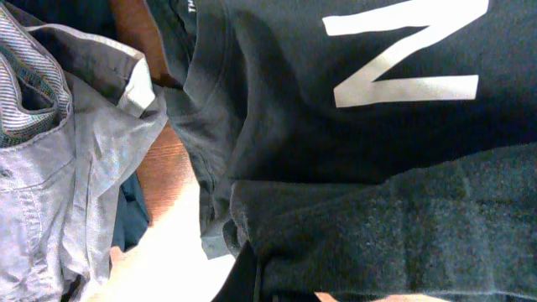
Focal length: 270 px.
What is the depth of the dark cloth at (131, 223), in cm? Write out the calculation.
True size: about 7.2 cm
Edge pixels: (128, 250), (138, 179)
Size in the image = sqrt((138 - 128)^2 + (250 - 179)^2) = 72 px
Depth = focal length * true size / size in the image = 270 * 7.2 / 72 = 27.0 cm
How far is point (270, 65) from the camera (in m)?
0.180
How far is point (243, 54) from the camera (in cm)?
18.2
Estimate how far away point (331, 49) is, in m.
0.171
